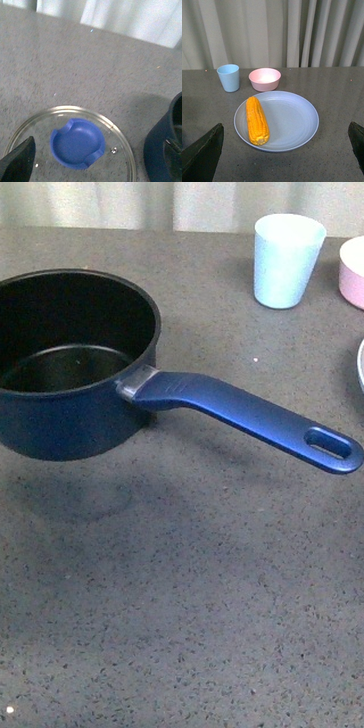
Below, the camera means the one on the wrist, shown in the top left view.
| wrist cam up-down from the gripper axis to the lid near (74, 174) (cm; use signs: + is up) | -11.0 |
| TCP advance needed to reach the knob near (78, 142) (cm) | 6.7 |
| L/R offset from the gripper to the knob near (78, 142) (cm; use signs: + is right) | -1.2 |
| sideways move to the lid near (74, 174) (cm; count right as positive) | -1.8 |
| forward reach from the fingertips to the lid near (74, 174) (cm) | 6.7 |
